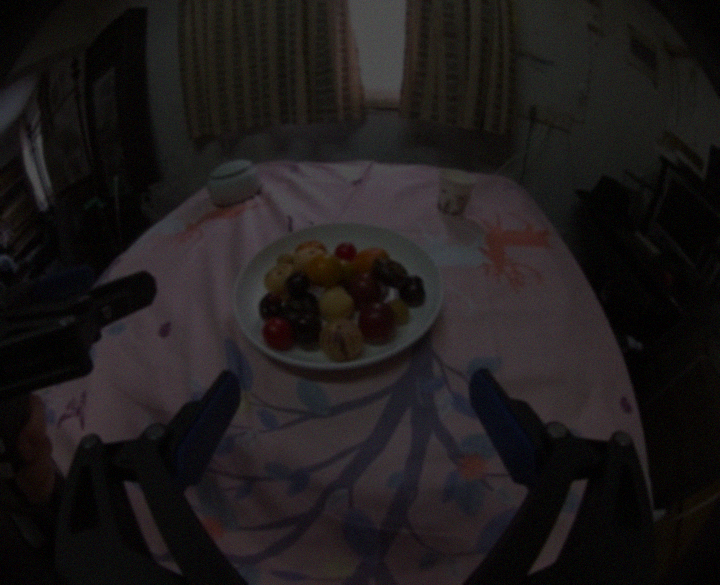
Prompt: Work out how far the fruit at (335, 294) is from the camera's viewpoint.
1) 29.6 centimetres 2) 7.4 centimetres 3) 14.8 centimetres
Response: 1

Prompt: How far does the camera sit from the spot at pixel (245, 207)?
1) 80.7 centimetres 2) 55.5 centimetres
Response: 2

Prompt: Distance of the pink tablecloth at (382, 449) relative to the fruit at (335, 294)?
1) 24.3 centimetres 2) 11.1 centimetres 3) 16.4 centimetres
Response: 3

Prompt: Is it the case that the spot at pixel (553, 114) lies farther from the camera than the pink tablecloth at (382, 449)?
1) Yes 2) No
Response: 1

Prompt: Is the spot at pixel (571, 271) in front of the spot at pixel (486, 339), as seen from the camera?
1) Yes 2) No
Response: 2

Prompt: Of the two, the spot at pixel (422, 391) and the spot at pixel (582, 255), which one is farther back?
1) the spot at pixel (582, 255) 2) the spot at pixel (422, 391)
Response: 1

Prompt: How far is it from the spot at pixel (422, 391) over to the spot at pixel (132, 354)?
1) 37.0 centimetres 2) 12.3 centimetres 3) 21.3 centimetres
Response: 1

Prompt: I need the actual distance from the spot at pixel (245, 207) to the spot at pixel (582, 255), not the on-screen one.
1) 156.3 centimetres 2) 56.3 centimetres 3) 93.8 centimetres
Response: 1

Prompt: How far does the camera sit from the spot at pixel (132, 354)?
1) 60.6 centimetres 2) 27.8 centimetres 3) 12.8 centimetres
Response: 2

